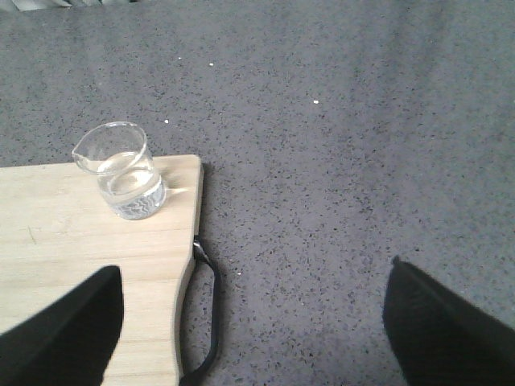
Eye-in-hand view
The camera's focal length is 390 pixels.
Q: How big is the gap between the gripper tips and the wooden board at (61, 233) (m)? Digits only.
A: 0.238
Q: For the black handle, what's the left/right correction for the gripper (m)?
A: left by 0.034
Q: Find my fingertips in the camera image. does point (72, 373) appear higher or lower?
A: lower
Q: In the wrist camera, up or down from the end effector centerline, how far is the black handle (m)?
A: down by 0.117
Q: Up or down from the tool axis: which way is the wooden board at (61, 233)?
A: down
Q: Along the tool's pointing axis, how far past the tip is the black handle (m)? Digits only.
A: 0.083
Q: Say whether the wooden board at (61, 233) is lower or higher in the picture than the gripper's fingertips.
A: higher
